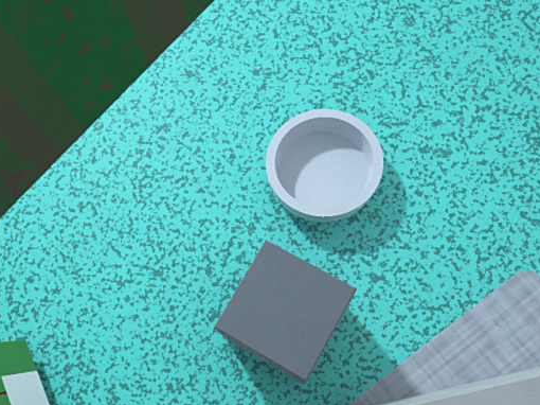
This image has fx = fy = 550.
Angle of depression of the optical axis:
70 deg
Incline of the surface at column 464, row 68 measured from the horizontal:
0 deg
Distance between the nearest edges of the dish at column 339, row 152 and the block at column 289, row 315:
3cm
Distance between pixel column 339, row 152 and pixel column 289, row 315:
10cm
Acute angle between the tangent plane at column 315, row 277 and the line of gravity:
90 deg
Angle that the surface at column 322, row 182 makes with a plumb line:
90 deg
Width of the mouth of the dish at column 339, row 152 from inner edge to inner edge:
5cm
